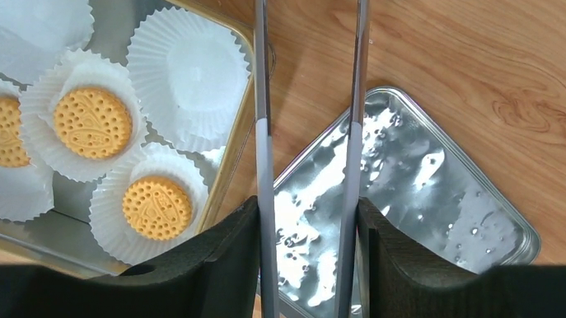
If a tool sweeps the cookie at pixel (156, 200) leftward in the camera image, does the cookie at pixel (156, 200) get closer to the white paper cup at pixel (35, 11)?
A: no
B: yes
B
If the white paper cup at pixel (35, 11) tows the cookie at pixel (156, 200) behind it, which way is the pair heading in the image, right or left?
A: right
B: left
B
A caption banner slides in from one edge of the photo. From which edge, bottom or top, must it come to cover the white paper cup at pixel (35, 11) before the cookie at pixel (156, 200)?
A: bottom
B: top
B
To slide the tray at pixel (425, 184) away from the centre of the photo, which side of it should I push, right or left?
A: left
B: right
A
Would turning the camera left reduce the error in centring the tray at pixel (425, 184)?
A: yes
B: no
B
